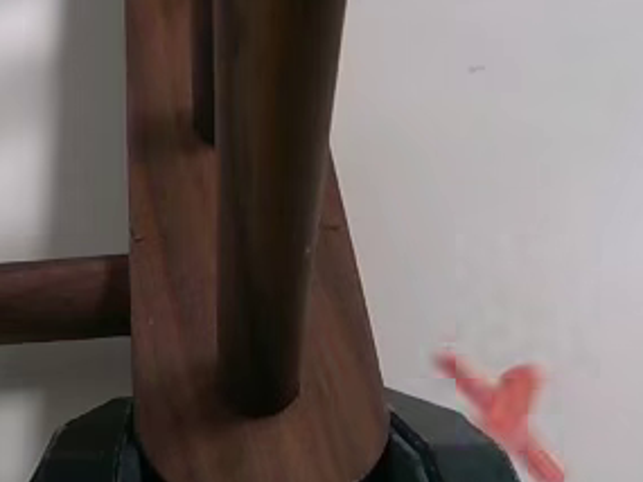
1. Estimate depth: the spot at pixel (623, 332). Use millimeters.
Approximately 122mm.
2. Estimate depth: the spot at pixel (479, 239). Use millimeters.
Approximately 130mm.
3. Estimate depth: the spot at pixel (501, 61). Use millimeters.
Approximately 159mm.
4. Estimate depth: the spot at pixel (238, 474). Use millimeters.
Approximately 77mm.
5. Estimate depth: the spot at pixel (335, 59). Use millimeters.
Approximately 62mm.
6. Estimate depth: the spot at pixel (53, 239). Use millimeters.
Approximately 126mm.
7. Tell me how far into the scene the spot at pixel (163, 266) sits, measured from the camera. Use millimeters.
Approximately 94mm.
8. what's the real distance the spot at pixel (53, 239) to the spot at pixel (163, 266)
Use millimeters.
Approximately 38mm.
